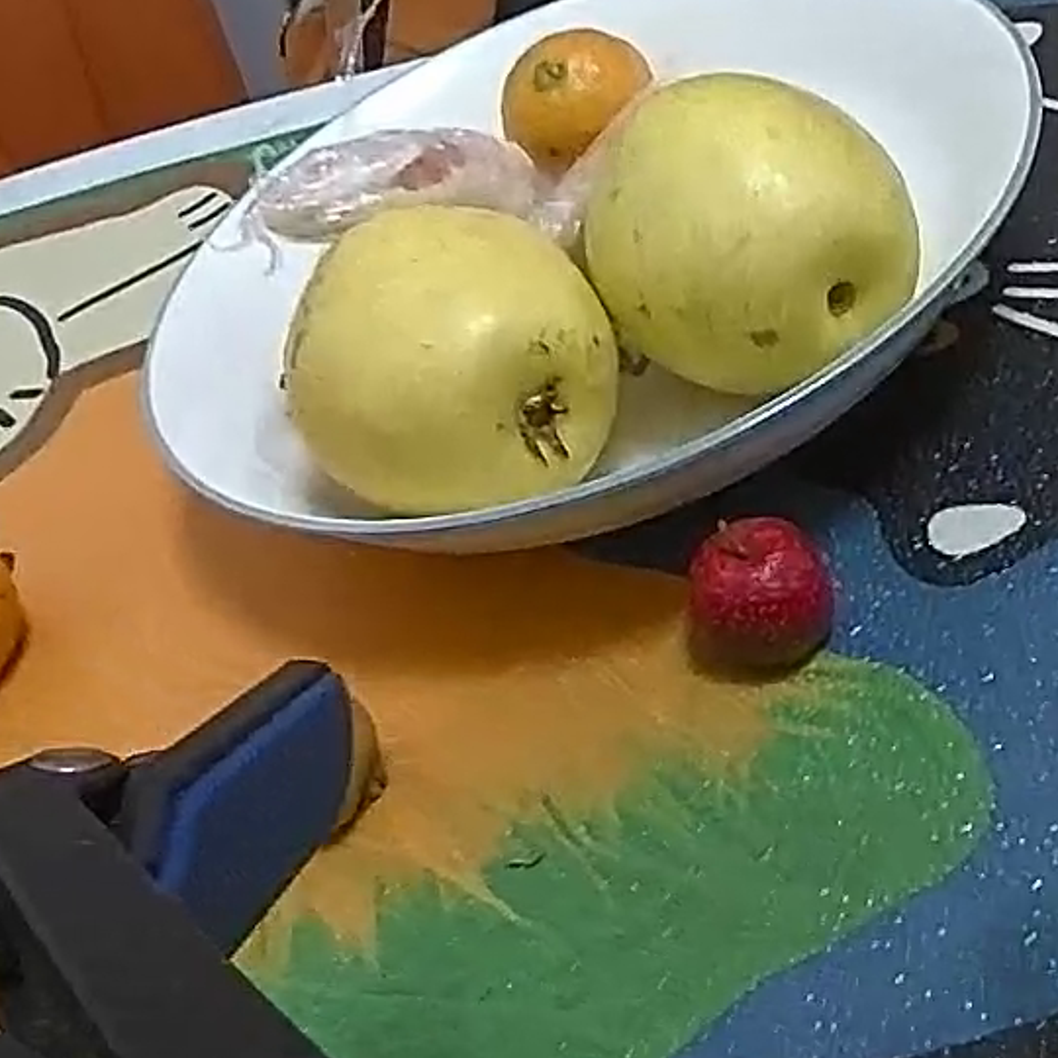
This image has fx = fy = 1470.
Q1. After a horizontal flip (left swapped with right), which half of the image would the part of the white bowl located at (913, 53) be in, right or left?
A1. left

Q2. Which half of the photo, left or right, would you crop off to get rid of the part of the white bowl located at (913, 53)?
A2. right

